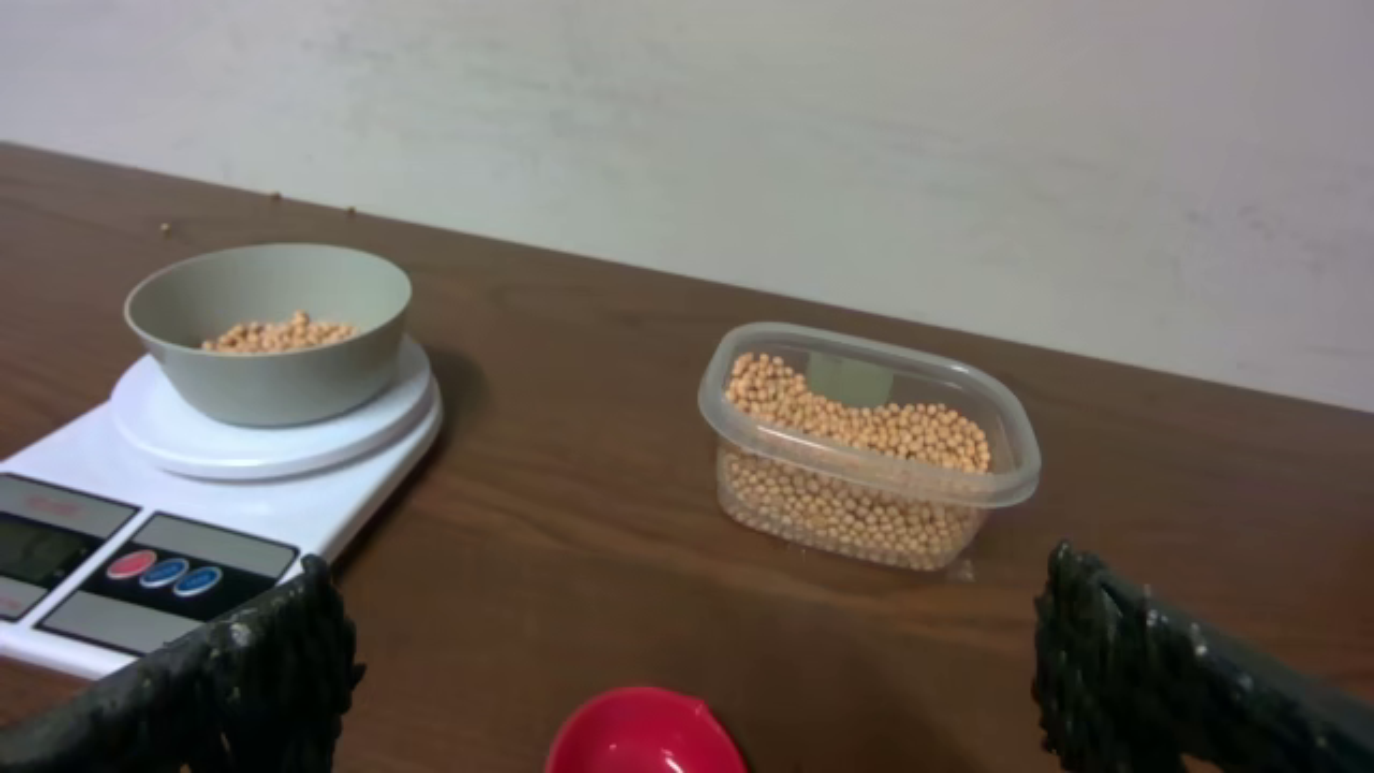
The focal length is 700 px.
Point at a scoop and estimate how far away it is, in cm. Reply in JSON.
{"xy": [640, 731], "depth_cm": 22.9}
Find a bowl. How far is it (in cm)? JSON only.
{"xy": [237, 286], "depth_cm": 35.7}
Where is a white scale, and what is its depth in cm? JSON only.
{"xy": [168, 507], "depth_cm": 28.7}
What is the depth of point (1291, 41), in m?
0.482
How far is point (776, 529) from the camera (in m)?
0.340
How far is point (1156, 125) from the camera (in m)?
0.516
